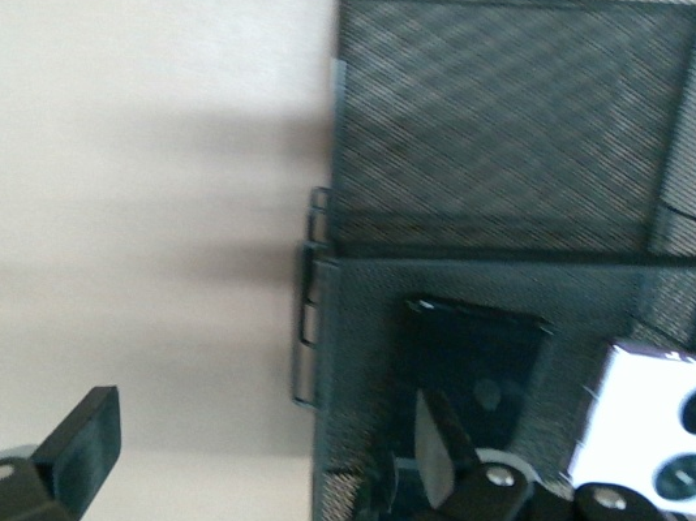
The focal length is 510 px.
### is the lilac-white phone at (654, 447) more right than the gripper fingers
yes

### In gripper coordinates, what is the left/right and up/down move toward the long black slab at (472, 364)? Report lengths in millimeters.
right 95 / down 23

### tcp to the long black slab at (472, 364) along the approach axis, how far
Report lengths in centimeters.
8.3

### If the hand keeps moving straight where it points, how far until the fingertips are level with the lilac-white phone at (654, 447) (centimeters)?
7.9

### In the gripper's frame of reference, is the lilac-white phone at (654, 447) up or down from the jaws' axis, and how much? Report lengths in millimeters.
down 67

